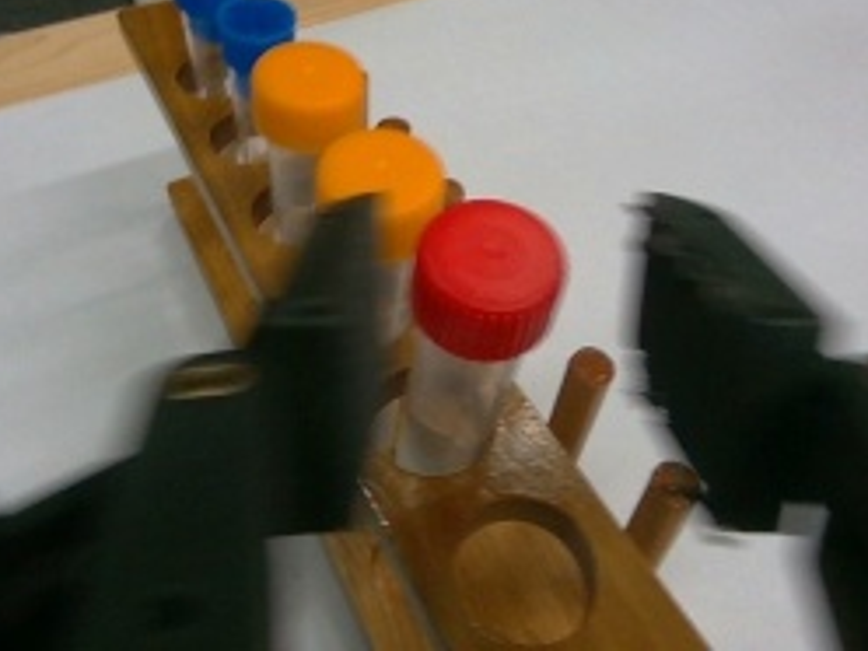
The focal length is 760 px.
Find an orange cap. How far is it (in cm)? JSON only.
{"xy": [309, 82], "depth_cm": 13.8}
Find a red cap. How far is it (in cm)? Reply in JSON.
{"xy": [488, 253], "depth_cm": 10.5}
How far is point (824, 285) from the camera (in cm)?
27.6
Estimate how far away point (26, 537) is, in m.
0.06
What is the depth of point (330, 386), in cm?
7.4
